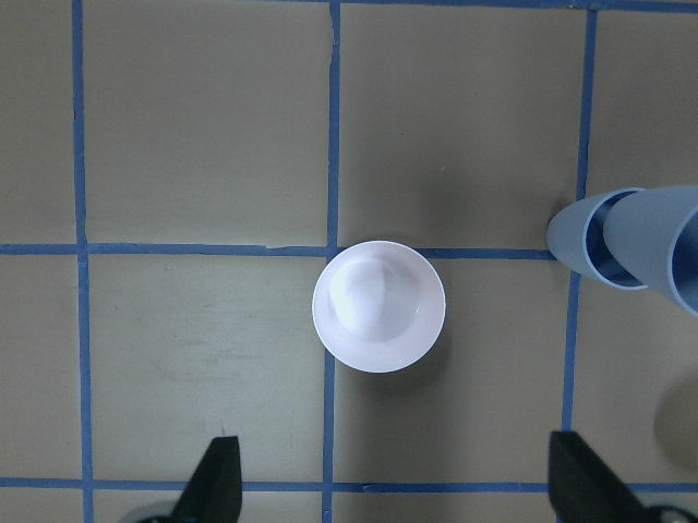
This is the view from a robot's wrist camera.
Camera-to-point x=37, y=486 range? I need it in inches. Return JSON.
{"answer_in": 19.9}
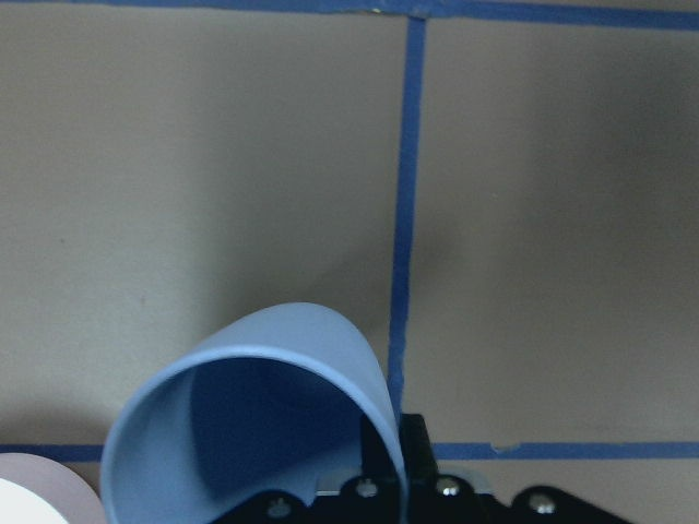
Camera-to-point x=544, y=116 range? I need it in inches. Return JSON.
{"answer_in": 10.3}
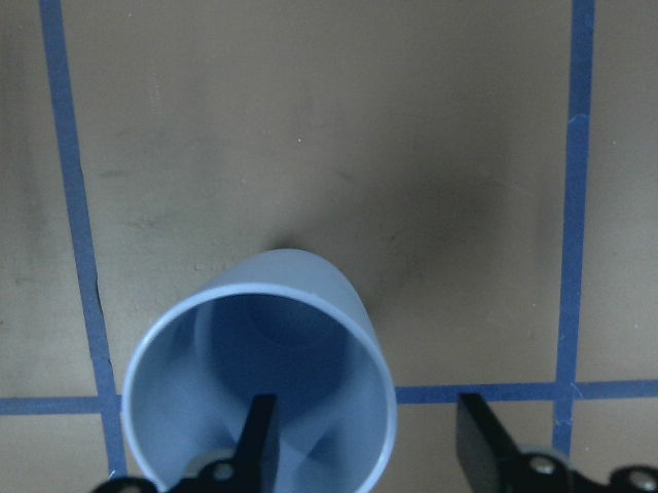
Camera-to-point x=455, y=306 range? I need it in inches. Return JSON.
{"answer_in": 9.3}
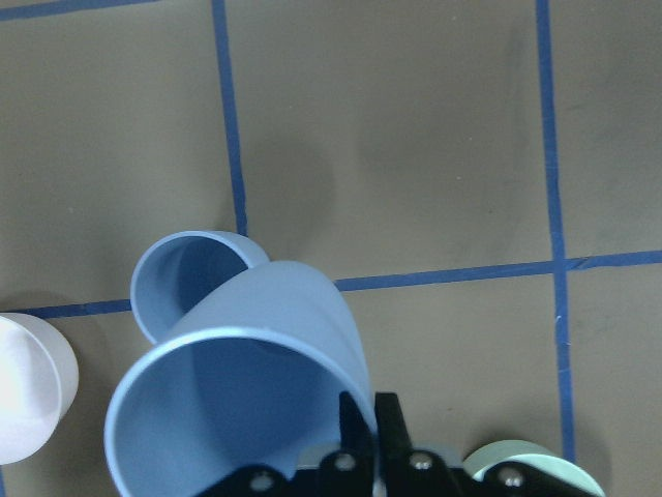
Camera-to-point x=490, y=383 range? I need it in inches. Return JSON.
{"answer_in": 15.2}
